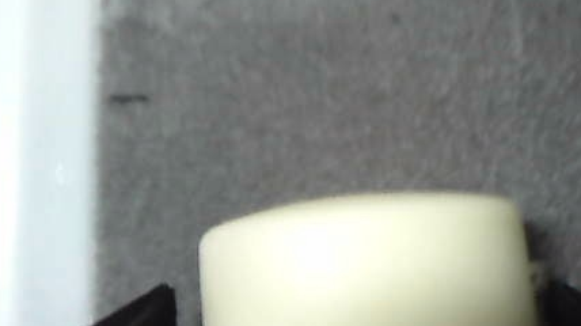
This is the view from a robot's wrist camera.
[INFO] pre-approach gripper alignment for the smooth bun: right 0.1cm, up 1.7cm
